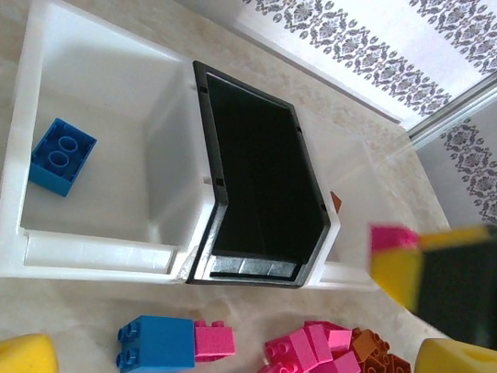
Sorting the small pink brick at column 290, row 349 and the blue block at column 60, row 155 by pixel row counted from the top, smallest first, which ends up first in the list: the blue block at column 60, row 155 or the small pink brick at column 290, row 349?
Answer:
The blue block
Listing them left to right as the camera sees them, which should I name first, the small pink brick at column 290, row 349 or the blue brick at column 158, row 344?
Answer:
The blue brick
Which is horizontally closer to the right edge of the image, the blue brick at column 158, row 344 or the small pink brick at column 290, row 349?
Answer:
The small pink brick
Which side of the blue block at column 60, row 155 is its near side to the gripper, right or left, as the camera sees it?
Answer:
Right
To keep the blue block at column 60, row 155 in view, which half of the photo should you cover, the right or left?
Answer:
Right
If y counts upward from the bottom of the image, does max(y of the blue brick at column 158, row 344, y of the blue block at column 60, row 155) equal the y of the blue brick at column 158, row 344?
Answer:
No
